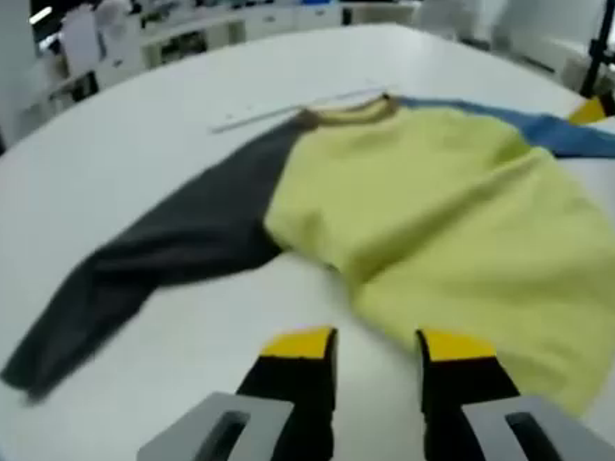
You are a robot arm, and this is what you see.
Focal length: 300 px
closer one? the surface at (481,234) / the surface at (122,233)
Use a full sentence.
The nearer to the camera, of the surface at (481,234) and the surface at (122,233), is the surface at (481,234).
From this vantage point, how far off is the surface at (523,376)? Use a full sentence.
Relative to the camera, the surface at (523,376) sits at a depth of 12.0 centimetres.
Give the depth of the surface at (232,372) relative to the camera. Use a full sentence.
In this image, the depth of the surface at (232,372) is roughly 15.5 centimetres.
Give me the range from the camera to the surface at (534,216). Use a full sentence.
The surface at (534,216) appears at a camera distance of 19.8 centimetres.
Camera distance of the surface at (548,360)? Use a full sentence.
Measured from the camera, the surface at (548,360) is 12.1 centimetres away.
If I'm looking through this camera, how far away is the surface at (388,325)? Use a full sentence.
Measured from the camera, the surface at (388,325) is 16.0 centimetres away.
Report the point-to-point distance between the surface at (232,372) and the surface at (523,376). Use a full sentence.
The estimated distance from the surface at (523,376) to the surface at (232,372) is 16.6 centimetres.
